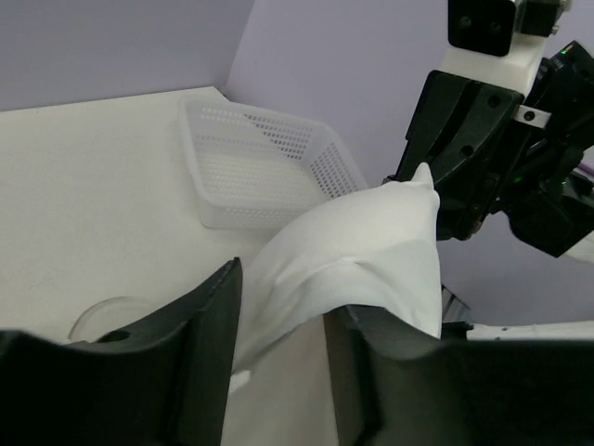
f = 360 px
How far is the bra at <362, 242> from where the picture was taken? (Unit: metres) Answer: Around 0.143 m.
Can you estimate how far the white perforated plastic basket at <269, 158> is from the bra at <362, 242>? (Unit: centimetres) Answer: Estimated: 66.9 cm.
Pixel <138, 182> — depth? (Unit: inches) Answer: Its depth is about 23.9 in.
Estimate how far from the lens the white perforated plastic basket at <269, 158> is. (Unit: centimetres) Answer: The depth is 79.0 cm.
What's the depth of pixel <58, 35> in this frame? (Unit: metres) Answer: 0.553 m, roughly.
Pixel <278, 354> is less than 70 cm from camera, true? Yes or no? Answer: yes
